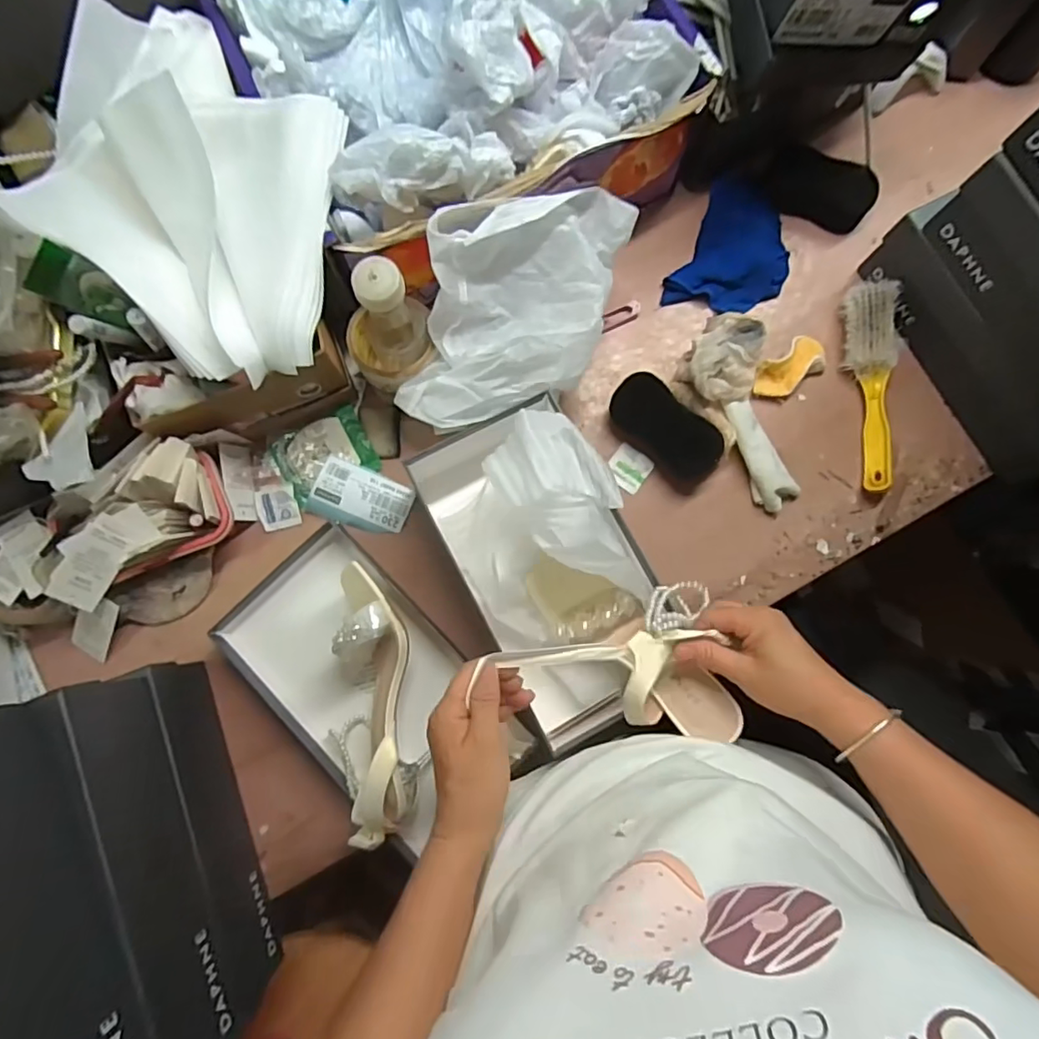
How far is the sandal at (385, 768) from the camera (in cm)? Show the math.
Endpoints: (358, 562), (369, 849)
Physical size: about 27.0 cm
Apparent size = sqrt((369 - 358)^2 + (849 - 562)^2) = 287 px
Focal length: about 570 px
Distance = focal length * physical size / apparent size = 570 * 27.0 / 287 = 53.6 cm
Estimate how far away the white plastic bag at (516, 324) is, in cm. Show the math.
Endpoints: (398, 406), (636, 210)
Physical size: about 28.5 cm
Apparent size = sqrt((636 - 398)^2 + (406 - 210)^2) = 308 px
Distance = focal length * physical size / apparent size = 570 * 28.5 / 308 = 52.7 cm
